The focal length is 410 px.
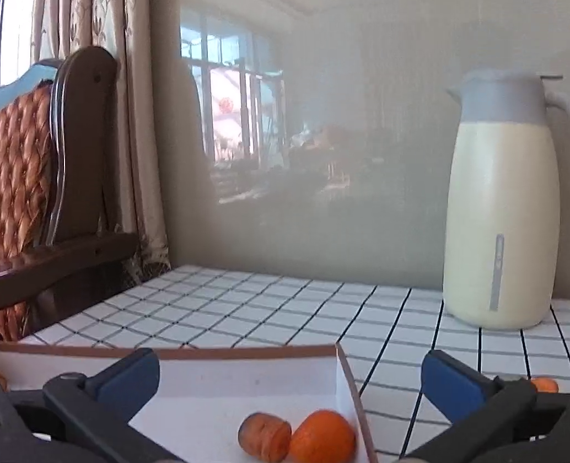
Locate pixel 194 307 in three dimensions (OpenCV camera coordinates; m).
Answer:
(-0.113, 0.094, 0.497)

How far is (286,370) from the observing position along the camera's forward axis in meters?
0.294

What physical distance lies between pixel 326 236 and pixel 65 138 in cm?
43.9

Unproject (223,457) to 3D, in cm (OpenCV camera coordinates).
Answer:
(-4.0, 14.3, 23.2)

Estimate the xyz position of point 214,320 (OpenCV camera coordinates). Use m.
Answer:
(-0.081, 0.101, 0.458)

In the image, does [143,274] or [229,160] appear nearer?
[229,160]

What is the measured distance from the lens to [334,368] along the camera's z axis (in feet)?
0.953

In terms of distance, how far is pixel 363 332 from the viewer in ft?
1.345

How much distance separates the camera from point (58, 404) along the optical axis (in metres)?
0.069

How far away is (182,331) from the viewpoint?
1.416 ft

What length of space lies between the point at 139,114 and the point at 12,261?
0.325 meters

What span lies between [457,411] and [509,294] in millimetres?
318

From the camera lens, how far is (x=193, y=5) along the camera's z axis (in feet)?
2.058

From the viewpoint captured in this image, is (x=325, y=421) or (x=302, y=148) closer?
(x=325, y=421)

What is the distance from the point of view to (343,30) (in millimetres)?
533

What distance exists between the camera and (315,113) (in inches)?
22.69

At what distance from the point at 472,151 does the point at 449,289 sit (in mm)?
152

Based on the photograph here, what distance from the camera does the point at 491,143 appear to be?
0.361 meters

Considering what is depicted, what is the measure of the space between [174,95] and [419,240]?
0.472 metres

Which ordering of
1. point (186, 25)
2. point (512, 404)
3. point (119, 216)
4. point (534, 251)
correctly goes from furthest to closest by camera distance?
1. point (119, 216)
2. point (186, 25)
3. point (534, 251)
4. point (512, 404)

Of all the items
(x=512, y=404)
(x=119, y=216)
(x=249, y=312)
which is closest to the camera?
(x=512, y=404)

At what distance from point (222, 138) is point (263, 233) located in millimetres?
168

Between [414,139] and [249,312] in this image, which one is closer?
[249,312]
